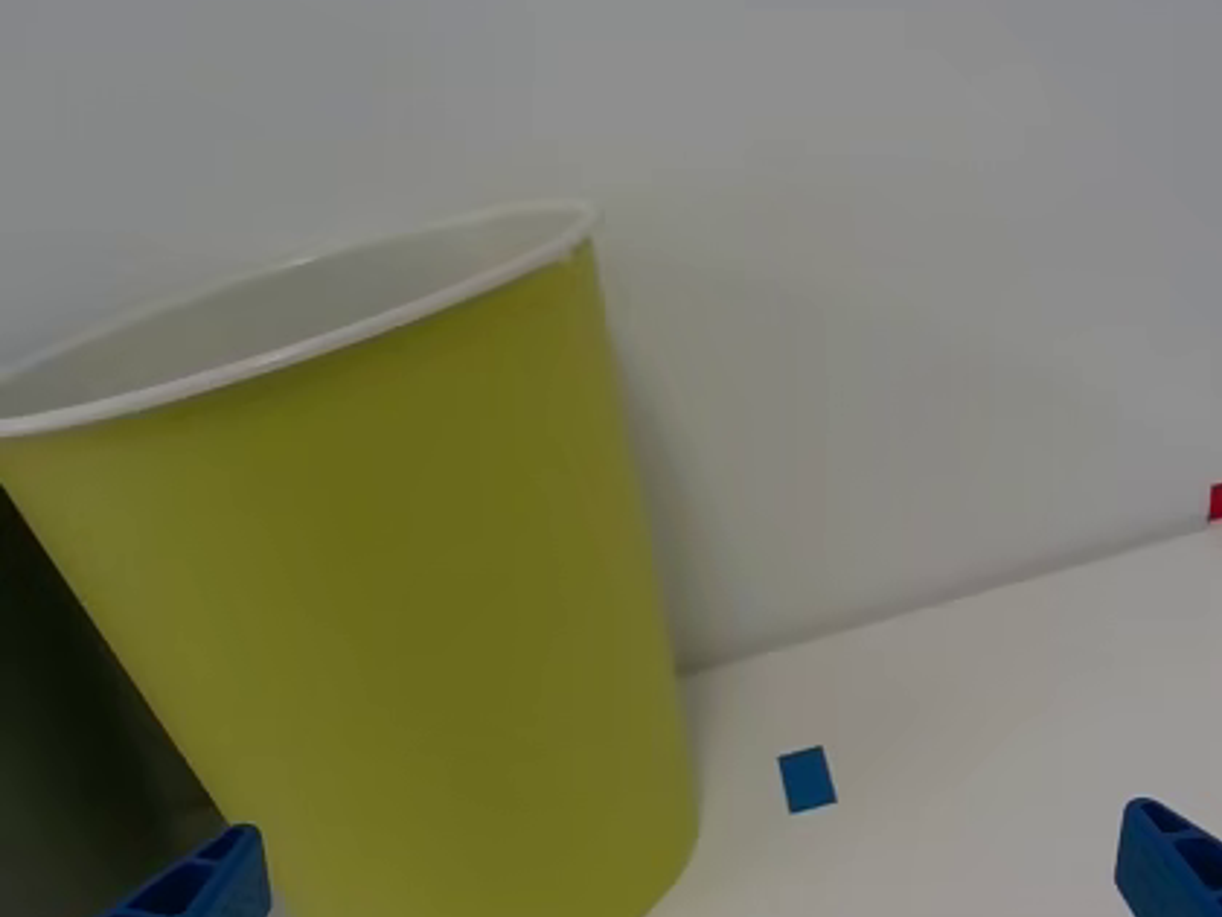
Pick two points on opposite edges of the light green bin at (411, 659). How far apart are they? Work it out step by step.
Actual span ≈ 16.8 cm
Opposite edges: (135, 683), (656, 571)
Span in pixels = √((656 − 135)² + (683 − 571)²) = 533 px
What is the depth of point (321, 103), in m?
0.422
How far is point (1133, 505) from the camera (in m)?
0.547
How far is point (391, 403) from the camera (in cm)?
29.1
